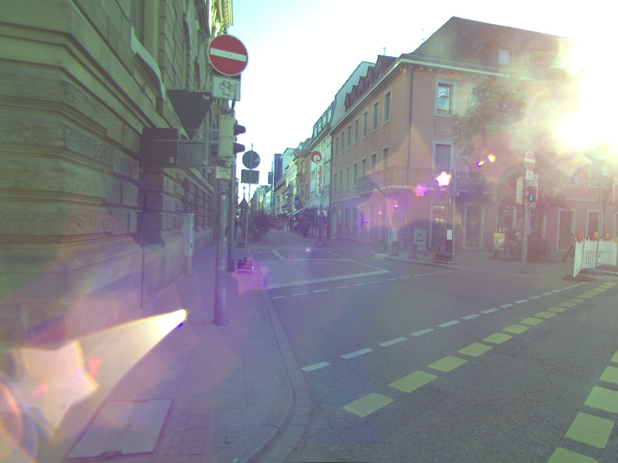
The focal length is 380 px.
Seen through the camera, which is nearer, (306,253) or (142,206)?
(142,206)

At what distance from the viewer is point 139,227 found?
7.04 metres

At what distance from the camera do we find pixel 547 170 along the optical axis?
15369mm

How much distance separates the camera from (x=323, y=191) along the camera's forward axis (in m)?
45.0

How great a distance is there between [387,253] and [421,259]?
419 centimetres

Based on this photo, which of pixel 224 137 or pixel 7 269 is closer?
pixel 7 269

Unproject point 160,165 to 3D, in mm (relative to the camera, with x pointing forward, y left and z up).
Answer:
(6128, 2310, 989)

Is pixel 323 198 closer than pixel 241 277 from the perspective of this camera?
No

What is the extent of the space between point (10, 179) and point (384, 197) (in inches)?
912

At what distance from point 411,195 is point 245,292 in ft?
56.1

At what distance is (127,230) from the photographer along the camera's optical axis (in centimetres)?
600

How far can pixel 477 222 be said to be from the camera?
2419 centimetres

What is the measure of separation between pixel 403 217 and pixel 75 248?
810 inches

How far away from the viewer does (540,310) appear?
653cm

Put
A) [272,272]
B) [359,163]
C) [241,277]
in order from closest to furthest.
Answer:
[241,277], [272,272], [359,163]

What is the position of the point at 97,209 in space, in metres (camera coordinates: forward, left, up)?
(4.84, 2.57, 0.26)

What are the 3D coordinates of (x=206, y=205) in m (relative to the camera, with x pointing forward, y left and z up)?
(23.03, 6.03, 1.47)

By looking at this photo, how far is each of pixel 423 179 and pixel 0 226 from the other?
22.3 metres

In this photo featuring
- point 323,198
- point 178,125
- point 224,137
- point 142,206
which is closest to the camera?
point 224,137

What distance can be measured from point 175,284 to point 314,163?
3780cm

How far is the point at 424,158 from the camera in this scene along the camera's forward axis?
2328cm

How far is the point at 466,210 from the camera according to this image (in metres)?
24.2

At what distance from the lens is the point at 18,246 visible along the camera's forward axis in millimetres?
3607
